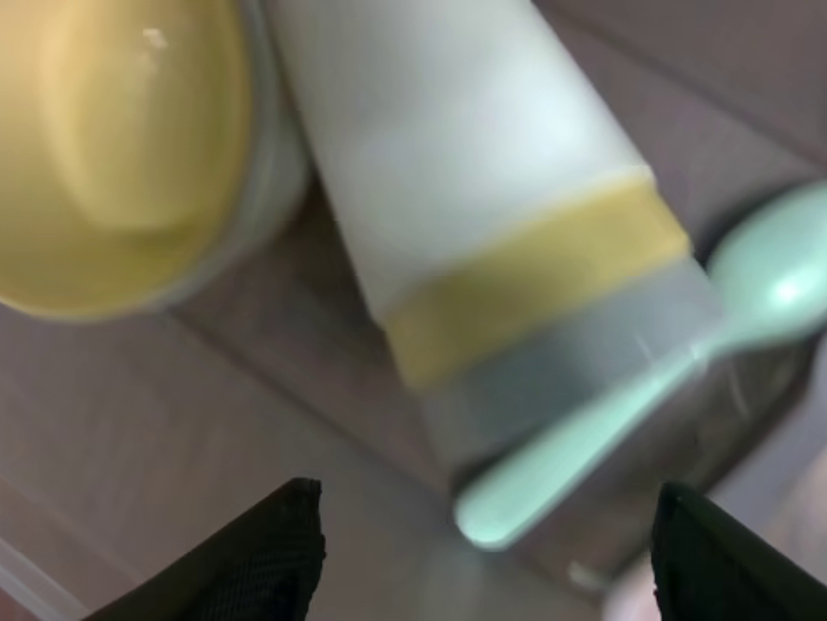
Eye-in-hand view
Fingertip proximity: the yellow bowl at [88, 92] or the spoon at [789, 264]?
spoon
